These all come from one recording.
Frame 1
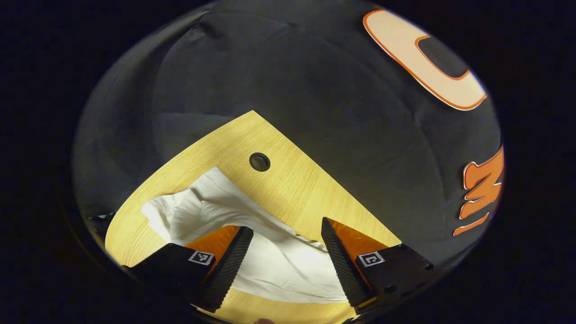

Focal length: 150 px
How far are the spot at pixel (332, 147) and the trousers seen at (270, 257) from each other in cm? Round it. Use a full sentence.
In the real scene, the spot at pixel (332, 147) and the trousers seen at (270, 257) are separated by 35 centimeters, point to point.
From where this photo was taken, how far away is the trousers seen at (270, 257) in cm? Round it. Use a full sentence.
From where the picture was taken, the trousers seen at (270, 257) are about 24 centimeters away.
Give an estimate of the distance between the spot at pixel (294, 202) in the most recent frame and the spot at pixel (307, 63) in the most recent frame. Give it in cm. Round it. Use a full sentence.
The 3D distance between the spot at pixel (294, 202) in the most recent frame and the spot at pixel (307, 63) in the most recent frame comes to 38 centimeters.
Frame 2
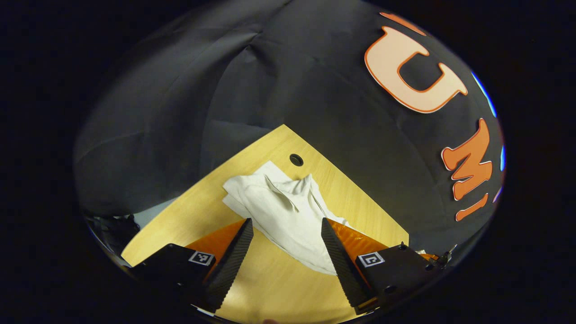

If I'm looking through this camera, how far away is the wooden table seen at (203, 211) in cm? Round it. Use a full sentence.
Looking through the camera, the wooden table seen at (203, 211) is about 25 centimeters away.
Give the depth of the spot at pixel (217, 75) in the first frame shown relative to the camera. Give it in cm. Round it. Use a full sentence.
In camera coordinates, the spot at pixel (217, 75) in the first frame shown has a depth of 29 centimeters.
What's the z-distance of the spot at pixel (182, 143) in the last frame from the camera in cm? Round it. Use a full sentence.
The picture puts the spot at pixel (182, 143) in the last frame at a depth of 46 centimeters.
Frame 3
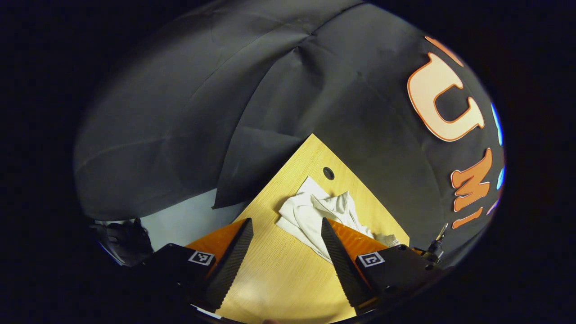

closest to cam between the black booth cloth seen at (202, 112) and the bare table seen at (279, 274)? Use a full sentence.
Measured from the camera, the closer of the black booth cloth seen at (202, 112) and the bare table seen at (279, 274) is the bare table.
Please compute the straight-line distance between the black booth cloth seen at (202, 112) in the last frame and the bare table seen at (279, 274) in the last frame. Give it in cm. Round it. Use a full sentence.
The distance separating the black booth cloth seen at (202, 112) in the last frame and the bare table seen at (279, 274) in the last frame is roughly 49 centimeters.
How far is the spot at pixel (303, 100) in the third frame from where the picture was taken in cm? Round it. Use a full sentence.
Relative to the camera, the spot at pixel (303, 100) in the third frame sits at a depth of 47 centimeters.
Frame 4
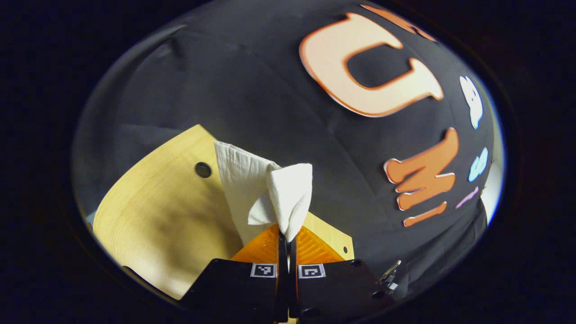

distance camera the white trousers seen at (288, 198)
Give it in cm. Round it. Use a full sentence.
The white trousers seen at (288, 198) appear at a camera distance of 11 centimeters.
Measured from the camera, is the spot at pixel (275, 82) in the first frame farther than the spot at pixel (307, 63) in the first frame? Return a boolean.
true
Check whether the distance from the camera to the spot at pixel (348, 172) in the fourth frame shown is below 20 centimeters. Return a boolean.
false
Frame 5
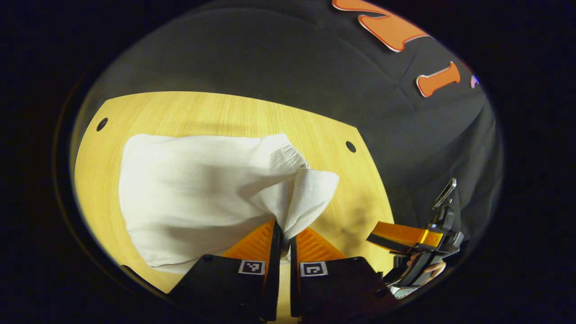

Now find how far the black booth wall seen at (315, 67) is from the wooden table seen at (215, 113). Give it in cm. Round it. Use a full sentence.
The vector from the wooden table seen at (215, 113) to the black booth wall seen at (315, 67) has a length of 28 centimeters.
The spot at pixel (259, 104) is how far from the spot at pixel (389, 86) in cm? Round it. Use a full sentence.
Measured in 3D, the distance from the spot at pixel (389, 86) to the spot at pixel (259, 104) is 44 centimeters.
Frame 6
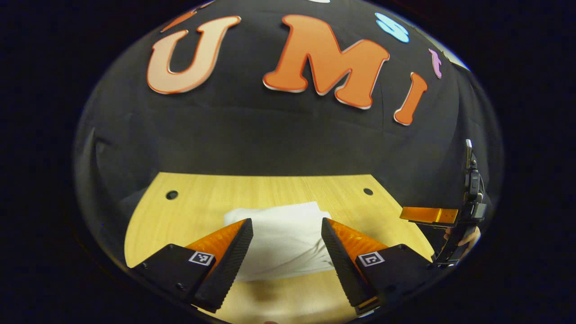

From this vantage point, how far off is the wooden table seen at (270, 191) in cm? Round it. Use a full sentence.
The wooden table seen at (270, 191) has a depth from the camera of 40 centimeters.
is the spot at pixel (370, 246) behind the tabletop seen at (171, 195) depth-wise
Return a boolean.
false
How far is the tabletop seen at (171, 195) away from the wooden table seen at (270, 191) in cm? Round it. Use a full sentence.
The segment joining the tabletop seen at (171, 195) and the wooden table seen at (270, 191) has a length of 33 centimeters.
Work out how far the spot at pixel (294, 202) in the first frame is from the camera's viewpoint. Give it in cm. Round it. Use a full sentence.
The depth of the spot at pixel (294, 202) in the first frame is 35 centimeters.
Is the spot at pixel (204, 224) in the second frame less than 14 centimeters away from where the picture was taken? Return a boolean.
false
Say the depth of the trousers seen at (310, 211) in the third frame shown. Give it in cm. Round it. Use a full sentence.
The trousers seen at (310, 211) in the third frame shown has a depth from the camera of 36 centimeters.
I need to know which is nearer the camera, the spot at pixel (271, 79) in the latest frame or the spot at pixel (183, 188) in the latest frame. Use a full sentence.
When the spot at pixel (271, 79) in the latest frame and the spot at pixel (183, 188) in the latest frame are compared by distance to the camera, the closer is the spot at pixel (271, 79) in the latest frame.
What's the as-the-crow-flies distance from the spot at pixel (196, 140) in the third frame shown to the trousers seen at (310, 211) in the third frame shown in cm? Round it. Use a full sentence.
The estimated distance from the trousers seen at (310, 211) in the third frame shown to the spot at pixel (196, 140) in the third frame shown is 42 centimeters.
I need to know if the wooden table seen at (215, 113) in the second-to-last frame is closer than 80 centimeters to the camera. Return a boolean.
true
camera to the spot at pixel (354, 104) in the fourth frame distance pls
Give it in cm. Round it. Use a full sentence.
In camera coordinates, the spot at pixel (354, 104) in the fourth frame has a depth of 32 centimeters.
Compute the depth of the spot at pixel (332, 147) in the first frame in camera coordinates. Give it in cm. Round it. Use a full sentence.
Along the camera's viewing axis, the spot at pixel (332, 147) in the first frame is 38 centimeters out.
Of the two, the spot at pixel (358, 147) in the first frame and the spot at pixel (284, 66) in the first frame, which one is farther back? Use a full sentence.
Measured from the camera, the farther of the spot at pixel (358, 147) in the first frame and the spot at pixel (284, 66) in the first frame is the spot at pixel (358, 147) in the first frame.
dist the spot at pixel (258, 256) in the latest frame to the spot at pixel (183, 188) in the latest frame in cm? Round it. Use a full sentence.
A string stretched from the spot at pixel (258, 256) in the latest frame to the spot at pixel (183, 188) in the latest frame would measure 35 centimeters.
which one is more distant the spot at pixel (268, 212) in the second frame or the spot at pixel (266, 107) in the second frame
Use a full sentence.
Between the spot at pixel (268, 212) in the second frame and the spot at pixel (266, 107) in the second frame, the greater distance from the camera belongs to the spot at pixel (266, 107) in the second frame.
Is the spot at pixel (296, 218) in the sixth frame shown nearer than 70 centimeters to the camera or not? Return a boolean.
true
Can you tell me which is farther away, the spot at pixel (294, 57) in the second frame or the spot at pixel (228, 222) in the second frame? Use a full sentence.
Between the spot at pixel (228, 222) in the second frame and the spot at pixel (294, 57) in the second frame, the one that lies farther from the camera is the spot at pixel (294, 57) in the second frame.
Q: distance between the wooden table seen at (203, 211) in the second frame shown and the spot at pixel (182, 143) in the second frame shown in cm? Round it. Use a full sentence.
The 3D distance between the wooden table seen at (203, 211) in the second frame shown and the spot at pixel (182, 143) in the second frame shown comes to 39 centimeters.
